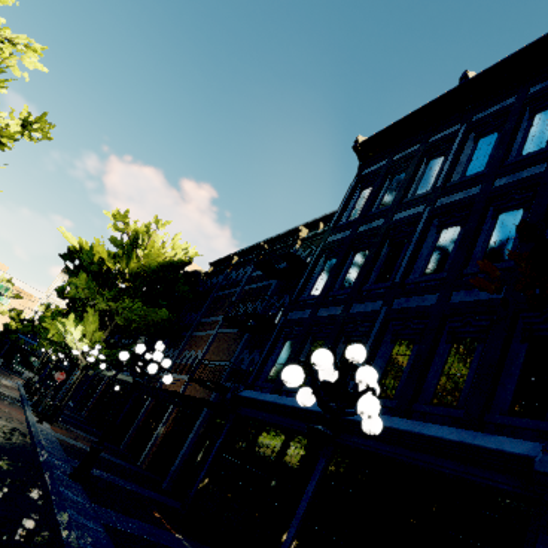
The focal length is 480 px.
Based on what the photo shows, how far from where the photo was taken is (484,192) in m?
10.1

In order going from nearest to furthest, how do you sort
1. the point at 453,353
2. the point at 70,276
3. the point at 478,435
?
1. the point at 478,435
2. the point at 453,353
3. the point at 70,276

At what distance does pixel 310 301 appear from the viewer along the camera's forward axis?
578 inches

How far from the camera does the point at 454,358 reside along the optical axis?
823cm

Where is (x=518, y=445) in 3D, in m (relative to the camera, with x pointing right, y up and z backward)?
(3.30, -2.31, -5.89)

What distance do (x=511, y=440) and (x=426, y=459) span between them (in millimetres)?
1526

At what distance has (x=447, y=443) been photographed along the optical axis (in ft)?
22.4

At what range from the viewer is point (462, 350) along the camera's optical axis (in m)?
8.19

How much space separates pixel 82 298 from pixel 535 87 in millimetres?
20441

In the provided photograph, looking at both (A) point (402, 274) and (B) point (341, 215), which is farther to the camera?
(B) point (341, 215)

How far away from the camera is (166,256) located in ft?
82.8

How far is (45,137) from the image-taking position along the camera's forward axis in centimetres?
2282

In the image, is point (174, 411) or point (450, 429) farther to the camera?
point (174, 411)

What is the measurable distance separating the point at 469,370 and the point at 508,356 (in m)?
0.72

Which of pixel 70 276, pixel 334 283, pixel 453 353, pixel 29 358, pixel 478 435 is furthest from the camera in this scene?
pixel 29 358

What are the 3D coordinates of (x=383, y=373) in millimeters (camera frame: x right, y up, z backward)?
(2340, -2094, -9670)

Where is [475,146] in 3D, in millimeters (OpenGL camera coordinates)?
(5290, 3285, -11955)

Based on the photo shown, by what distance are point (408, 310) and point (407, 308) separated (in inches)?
3.1

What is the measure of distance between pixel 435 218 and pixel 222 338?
43.2ft

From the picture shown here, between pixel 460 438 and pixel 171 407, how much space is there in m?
17.1

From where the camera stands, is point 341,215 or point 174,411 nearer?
point 341,215

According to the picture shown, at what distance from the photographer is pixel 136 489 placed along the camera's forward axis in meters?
14.3

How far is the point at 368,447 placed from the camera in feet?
27.7
